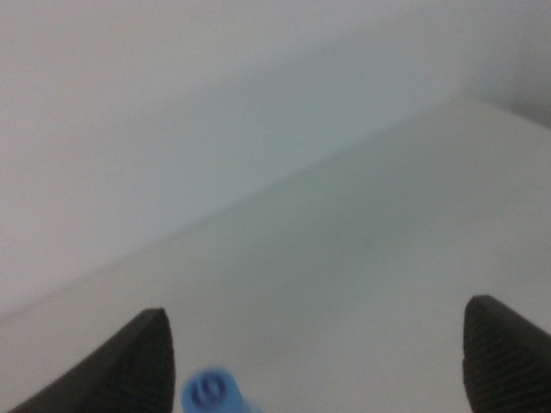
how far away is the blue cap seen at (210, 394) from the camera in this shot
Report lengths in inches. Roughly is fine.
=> 11
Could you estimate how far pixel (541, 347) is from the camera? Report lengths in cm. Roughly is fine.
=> 9
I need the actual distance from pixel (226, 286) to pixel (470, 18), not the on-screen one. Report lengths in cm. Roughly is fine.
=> 55
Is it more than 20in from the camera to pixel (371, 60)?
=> yes
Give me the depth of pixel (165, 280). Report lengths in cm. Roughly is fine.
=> 62
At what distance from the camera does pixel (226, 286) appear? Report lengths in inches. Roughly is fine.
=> 24
